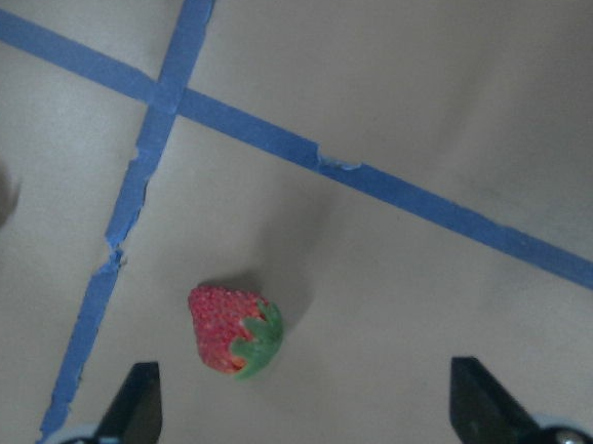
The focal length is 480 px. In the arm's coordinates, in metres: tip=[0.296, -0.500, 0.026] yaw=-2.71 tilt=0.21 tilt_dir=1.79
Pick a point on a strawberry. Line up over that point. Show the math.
Strawberry: at (238, 326)
Spot straight below the gripper: (300, 319)
Offset right in the image ≈ -0.021 m
Offset up in the image ≈ 0.013 m
Image right, in the arm's axes = (cos(yaw), sin(yaw)) = (cos(-2.71), sin(-2.71)) = (-0.908, -0.418)
Image up, in the arm's axes = (-sin(yaw), cos(yaw)) = (0.418, -0.908)
Move = offset right * image right + offset up * image up = -0.021 * (-0.908, -0.418) + 0.013 * (0.418, -0.908) = (0.025, -0.003) m
Target = tip + move = (0.296, -0.500) + (0.025, -0.003) = (0.321, -0.503) m
Length of the move = sqrt(0.025^2 + (-0.003)^2) = 0.025 m
Lined up before the move (within 0.02 m)? 0.025 >= 0.02, so no
